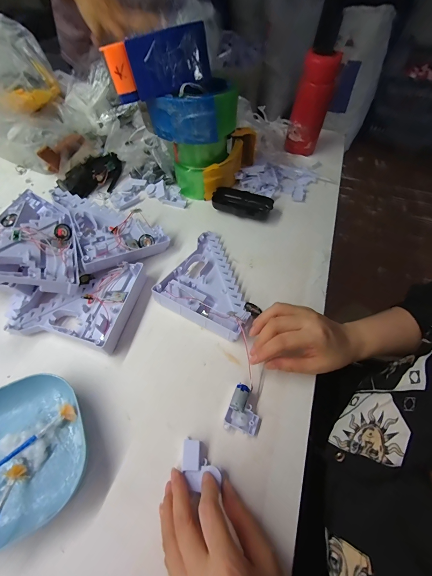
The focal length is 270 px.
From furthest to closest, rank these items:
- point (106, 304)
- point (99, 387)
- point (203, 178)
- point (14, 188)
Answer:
point (14, 188) → point (203, 178) → point (106, 304) → point (99, 387)

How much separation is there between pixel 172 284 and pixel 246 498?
0.861 ft

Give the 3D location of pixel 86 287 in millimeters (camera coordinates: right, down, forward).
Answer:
(-193, -1, 388)

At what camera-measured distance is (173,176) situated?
533 millimetres

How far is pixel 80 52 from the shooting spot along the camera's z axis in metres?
0.871

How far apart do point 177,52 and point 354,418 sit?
0.519 metres

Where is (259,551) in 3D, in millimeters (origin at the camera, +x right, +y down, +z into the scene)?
(35, 214, 215)

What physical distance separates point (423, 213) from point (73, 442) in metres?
1.897

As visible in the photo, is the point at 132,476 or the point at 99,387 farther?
the point at 99,387

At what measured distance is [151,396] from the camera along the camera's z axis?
0.310 m

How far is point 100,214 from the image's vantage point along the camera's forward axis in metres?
0.428

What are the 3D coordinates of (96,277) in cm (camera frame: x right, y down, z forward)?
(-18.2, -1.5, 39.8)

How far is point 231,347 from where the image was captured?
13.87 inches

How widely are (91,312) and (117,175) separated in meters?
0.336

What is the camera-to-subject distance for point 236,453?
11.14 inches

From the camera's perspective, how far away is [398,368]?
0.285m

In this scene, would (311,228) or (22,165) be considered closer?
(311,228)

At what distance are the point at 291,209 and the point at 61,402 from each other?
47.7cm

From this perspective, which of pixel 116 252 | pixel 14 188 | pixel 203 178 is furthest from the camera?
pixel 14 188

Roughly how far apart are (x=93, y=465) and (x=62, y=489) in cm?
3.2

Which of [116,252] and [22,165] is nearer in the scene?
[116,252]

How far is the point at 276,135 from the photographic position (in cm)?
62.1

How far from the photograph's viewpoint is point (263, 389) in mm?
320
